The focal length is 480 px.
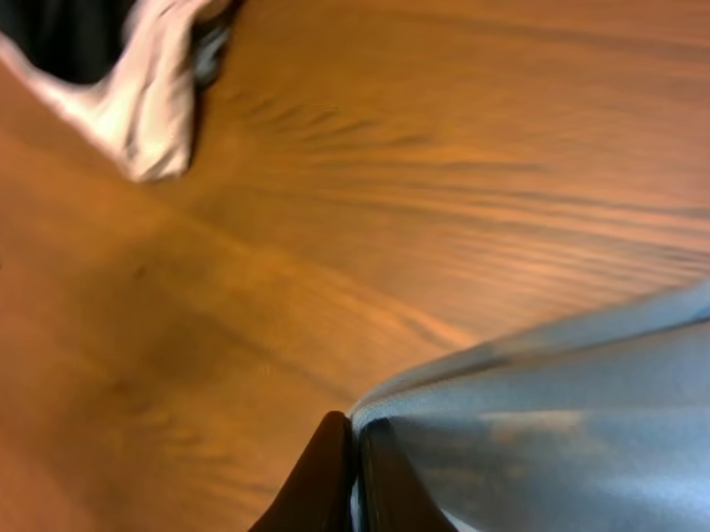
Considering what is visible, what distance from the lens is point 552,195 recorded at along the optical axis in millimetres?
307

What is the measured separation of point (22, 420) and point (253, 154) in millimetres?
359

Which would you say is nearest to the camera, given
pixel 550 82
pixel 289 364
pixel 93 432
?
pixel 550 82

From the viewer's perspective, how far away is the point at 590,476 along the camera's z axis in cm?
27.8

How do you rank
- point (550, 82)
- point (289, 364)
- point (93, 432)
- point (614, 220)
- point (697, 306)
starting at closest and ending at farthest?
1. point (697, 306)
2. point (614, 220)
3. point (550, 82)
4. point (289, 364)
5. point (93, 432)

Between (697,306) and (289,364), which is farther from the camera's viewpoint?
(289,364)

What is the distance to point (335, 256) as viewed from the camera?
36.2 cm

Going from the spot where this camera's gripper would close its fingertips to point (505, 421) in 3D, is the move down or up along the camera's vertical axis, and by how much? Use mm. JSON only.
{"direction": "down", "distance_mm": 62}

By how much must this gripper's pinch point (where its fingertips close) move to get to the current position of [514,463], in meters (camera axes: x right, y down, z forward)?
(0.099, 0.087, 0.201)

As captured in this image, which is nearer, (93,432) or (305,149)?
(305,149)

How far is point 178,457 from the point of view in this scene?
0.395 meters

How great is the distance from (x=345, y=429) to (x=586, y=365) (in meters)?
0.245

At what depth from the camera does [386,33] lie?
0.370 m

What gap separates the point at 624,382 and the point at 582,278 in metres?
0.064

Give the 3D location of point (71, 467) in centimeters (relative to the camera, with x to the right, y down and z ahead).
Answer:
(-26.3, 18.8, 44.2)

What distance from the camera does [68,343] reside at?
0.465 m

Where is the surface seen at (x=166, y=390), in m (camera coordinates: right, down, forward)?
(-0.161, 0.107, 0.409)

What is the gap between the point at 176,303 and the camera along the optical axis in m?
0.417

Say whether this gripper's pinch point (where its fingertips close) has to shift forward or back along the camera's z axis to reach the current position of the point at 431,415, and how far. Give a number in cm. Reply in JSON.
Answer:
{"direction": "forward", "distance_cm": 22.1}

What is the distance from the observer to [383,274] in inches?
13.59

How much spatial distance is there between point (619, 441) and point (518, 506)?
72 mm

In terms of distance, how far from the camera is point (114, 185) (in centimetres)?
46.6

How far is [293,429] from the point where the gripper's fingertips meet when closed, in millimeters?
281

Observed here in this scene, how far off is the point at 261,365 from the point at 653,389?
26.3 centimetres

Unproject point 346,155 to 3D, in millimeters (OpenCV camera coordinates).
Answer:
(-6, -85, 369)

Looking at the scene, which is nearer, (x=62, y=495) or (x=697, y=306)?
(x=697, y=306)

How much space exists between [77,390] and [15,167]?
0.271m
